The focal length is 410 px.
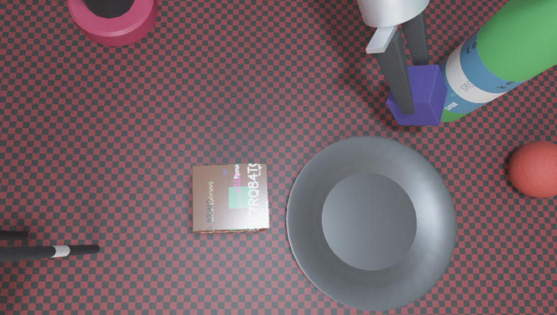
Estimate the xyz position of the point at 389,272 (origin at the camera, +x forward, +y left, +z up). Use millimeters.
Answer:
(522, -139, -145)

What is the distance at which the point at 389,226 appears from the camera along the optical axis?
536mm

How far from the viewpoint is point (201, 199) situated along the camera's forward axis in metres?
0.401

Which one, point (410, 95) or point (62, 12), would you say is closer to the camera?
point (410, 95)

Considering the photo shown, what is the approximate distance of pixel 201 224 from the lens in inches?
15.61

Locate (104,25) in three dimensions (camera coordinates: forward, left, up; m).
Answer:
(0.525, 0.221, 0.167)

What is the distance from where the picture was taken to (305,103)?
563 millimetres

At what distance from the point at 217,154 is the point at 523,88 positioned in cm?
44.4

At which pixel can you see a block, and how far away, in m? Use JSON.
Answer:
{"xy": [423, 97], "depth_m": 0.457}

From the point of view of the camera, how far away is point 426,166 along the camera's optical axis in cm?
54.3

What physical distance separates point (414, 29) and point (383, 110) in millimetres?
132

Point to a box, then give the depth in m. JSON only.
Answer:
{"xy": [230, 198], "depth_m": 0.403}

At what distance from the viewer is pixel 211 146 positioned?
541mm

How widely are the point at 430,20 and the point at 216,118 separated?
13.48 inches

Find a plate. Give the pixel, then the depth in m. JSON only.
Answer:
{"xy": [371, 223], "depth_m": 0.535}

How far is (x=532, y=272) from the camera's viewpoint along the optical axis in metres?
0.543

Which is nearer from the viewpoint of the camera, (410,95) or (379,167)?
(410,95)

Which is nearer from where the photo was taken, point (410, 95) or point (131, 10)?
point (410, 95)

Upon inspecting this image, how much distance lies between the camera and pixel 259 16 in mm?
583

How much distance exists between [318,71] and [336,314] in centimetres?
31.9
